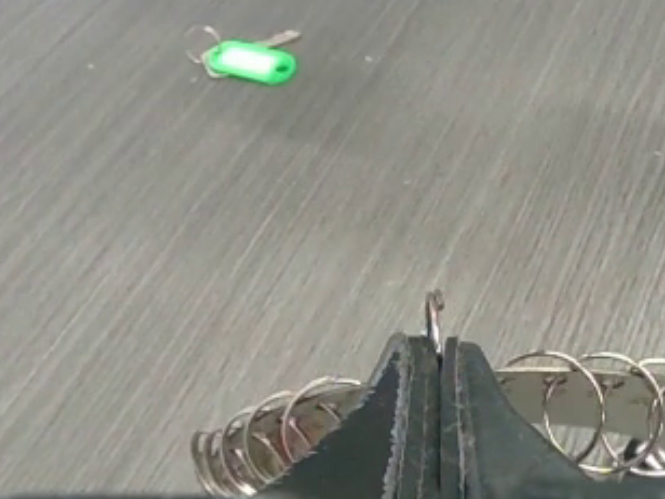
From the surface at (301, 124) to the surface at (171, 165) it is 63 millimeters.
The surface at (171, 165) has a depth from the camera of 413 millimeters.
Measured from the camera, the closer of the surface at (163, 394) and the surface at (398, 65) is the surface at (163, 394).
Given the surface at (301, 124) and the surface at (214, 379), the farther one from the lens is the surface at (301, 124).
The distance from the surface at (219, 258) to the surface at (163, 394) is 65 millimeters.
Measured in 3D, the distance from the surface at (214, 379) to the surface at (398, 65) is 188 millimeters.
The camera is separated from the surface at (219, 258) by 370 millimeters.
